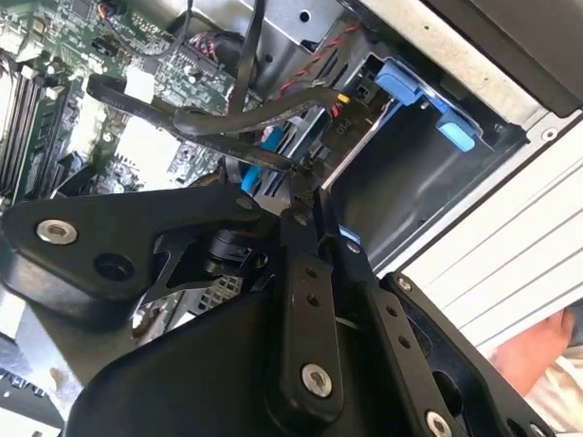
(1) Depth reading at the spot at pixel (60, 28) (metres)? Format: JSON
Solution: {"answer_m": 0.276}
(2) Depth reading at the spot at pixel (37, 40) (metres)? Format: JSON
Solution: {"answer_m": 0.282}
(3) Depth reading at the spot at pixel (46, 268) (metres)? Format: JSON
Solution: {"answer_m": 0.063}
(4) Depth reading at the spot at pixel (74, 63) (metres)? Format: JSON
Solution: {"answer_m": 0.289}
(5) Depth reading at the spot at pixel (143, 29) (metres)? Format: JSON
Solution: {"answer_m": 0.271}
(6) Depth reading at the spot at pixel (367, 418) (metres)? Format: JSON
Solution: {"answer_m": 0.070}
(7) Estimate depth: the spot at pixel (552, 335). (Unit: metres) Format: JSON
Solution: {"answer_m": 0.594}
